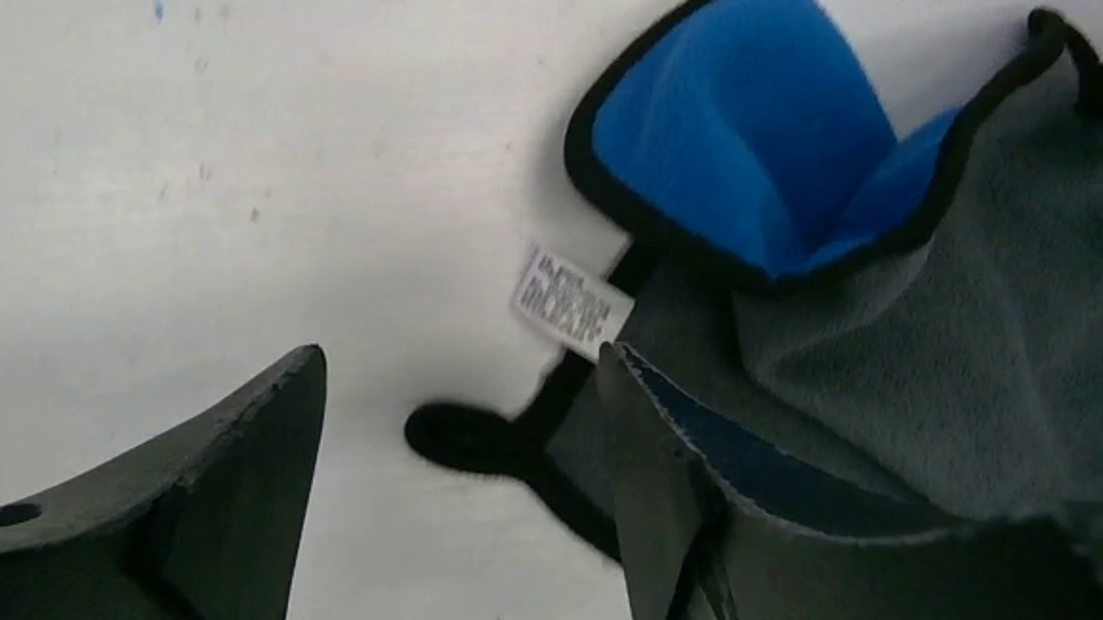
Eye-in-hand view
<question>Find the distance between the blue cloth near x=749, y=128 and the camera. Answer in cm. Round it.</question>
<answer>20</answer>
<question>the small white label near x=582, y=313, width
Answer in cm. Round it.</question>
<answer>2</answer>
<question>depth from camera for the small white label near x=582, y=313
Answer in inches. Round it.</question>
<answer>9</answer>
